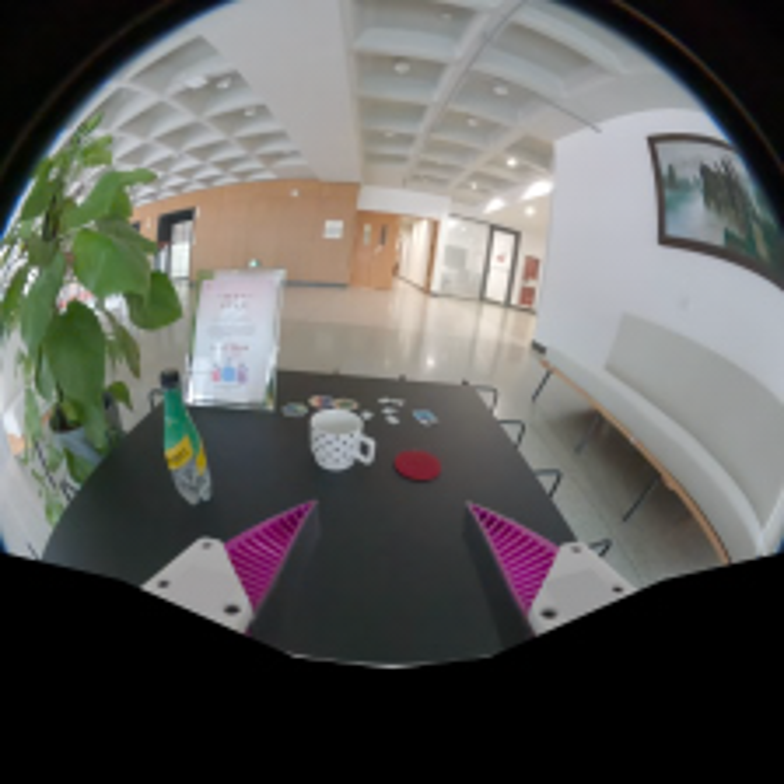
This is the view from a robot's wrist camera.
* **the white patterned ceramic mug grip opening:** 0.100 meters.
* **the red round coaster depth from viewpoint:** 0.563 meters.
* **the white patterned ceramic mug vs the slim green plastic bottle nearer camera:** The slim green plastic bottle.
